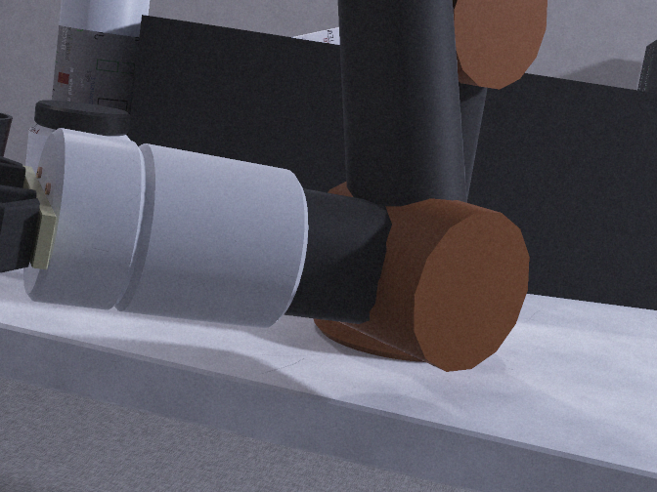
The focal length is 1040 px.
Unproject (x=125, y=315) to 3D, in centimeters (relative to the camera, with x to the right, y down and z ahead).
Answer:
(-11.7, 4.0, 59.9)

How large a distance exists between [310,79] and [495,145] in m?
0.151

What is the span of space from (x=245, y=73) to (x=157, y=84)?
66 mm

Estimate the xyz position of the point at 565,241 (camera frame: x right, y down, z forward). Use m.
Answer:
(0.187, -0.003, 0.819)

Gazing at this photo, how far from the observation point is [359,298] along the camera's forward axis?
0.470m

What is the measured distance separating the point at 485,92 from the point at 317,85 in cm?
20.4

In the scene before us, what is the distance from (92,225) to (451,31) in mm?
214

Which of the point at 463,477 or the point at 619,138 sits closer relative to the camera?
the point at 463,477

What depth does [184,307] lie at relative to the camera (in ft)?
1.449

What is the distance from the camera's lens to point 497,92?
79.1 centimetres

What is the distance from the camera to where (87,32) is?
0.891 meters

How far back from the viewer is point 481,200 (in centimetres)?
80.7

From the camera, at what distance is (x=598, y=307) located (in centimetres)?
81.3

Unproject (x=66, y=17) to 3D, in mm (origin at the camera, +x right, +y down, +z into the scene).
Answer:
(-226, -199, 899)

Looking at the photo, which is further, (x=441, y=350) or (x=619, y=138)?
(x=619, y=138)

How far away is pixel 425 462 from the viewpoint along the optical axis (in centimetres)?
50.3

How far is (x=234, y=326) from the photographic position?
610 mm

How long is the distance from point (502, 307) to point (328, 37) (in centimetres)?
59.6

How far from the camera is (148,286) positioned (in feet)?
1.402

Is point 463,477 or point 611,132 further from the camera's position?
point 611,132

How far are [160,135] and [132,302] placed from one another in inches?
14.28
